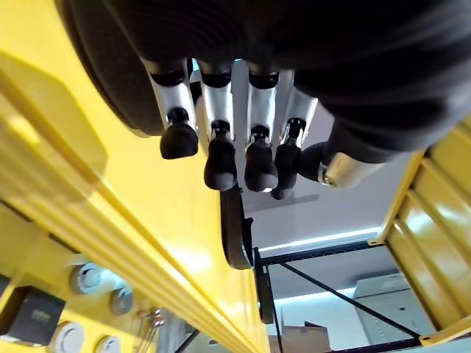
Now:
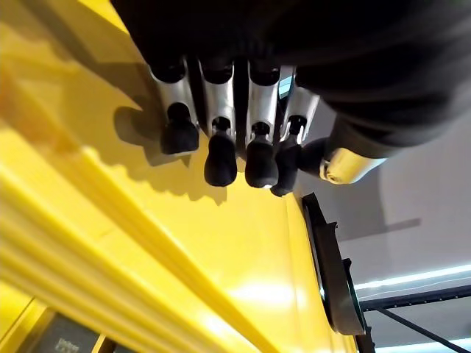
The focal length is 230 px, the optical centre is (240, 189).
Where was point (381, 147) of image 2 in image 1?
on the gripper
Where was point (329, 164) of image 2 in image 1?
on the gripper
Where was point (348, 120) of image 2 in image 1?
on the gripper
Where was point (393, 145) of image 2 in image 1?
on the gripper
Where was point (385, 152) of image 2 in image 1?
on the gripper
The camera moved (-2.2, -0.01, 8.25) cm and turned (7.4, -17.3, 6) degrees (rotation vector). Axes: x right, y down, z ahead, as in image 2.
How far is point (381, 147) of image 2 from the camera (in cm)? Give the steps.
In image 1: it moves with the camera, so can't triangulate
Depth ≈ 8.4 cm
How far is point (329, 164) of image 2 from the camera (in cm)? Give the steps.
In image 1: it moves with the camera, so can't triangulate
Depth ≈ 10.8 cm
